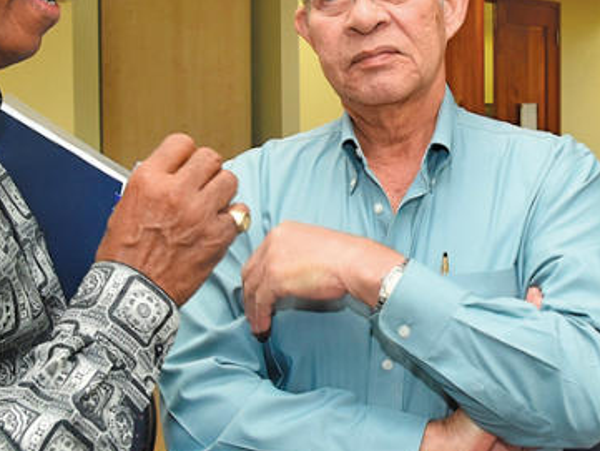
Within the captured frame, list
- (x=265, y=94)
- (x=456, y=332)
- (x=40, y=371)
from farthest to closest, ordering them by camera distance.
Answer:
(x=265, y=94) → (x=456, y=332) → (x=40, y=371)

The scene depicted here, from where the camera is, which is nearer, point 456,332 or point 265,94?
point 456,332

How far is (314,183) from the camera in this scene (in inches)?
63.3

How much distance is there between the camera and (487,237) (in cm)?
148

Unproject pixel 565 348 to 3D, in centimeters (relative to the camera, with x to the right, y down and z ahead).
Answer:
(33, 15, 127)

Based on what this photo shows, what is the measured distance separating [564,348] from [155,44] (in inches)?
217

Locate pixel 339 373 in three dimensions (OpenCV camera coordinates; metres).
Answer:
(0.06, 0.21, 1.50)

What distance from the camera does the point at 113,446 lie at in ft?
3.14

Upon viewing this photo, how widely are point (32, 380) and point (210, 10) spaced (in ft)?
19.6

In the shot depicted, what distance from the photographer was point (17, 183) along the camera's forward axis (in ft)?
4.33

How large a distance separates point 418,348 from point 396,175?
0.41m

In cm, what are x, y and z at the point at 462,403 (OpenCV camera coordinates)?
(20, 22, 130)

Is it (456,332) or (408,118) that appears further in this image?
(408,118)

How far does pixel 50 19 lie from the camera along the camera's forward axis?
3.70ft

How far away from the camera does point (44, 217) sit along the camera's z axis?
133cm

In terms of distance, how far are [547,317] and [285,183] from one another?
505 mm

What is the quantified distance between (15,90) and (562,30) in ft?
23.7

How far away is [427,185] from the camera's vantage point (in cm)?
154

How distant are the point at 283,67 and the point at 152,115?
1.00 metres

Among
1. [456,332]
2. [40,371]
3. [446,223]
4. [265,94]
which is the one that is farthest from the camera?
[265,94]

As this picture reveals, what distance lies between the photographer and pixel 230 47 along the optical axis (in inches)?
270

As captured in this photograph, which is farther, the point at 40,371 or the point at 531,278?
the point at 531,278

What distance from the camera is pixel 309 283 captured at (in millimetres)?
1308
